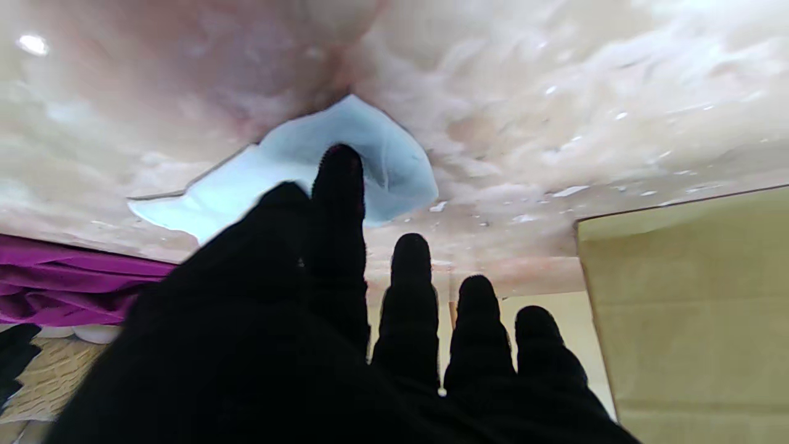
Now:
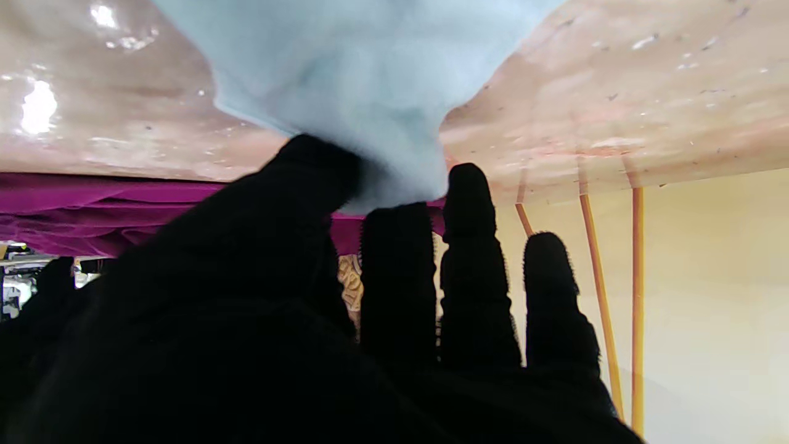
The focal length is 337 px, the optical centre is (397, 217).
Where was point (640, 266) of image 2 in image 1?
hidden
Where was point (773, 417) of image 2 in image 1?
out of view
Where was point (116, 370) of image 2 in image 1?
on the gripper
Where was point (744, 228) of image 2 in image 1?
hidden
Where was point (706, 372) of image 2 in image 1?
out of view
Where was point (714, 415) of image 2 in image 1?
out of view
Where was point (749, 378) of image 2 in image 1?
out of view
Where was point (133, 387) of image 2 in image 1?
on the gripper
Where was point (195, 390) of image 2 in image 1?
on the gripper
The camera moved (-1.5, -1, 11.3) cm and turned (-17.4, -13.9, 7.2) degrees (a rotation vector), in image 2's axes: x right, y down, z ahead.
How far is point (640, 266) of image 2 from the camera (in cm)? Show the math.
In image 1: hidden, so can't triangulate
Depth ≈ 43.1 cm
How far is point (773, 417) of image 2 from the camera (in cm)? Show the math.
In image 1: out of view, so can't triangulate
Depth ≈ 35.8 cm
